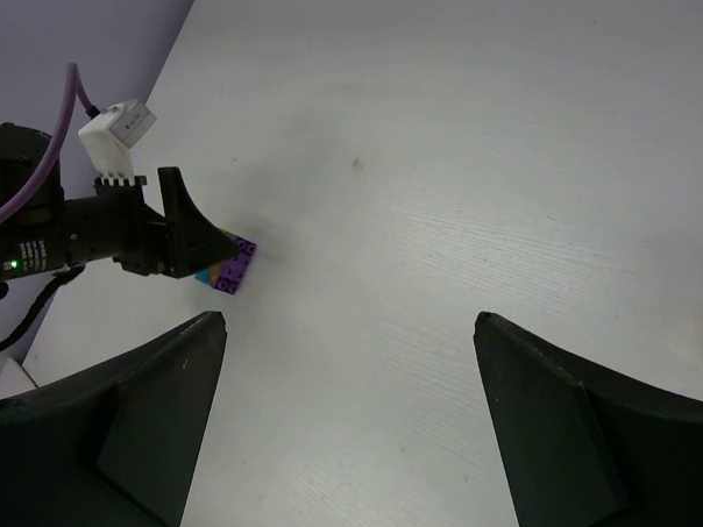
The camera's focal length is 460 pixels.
pixel (235, 86) depth estimate: 63.6 cm
3D dist pixel (449, 354) to pixel (247, 169): 34.5 cm
pixel (381, 398) z-depth: 38.8 cm
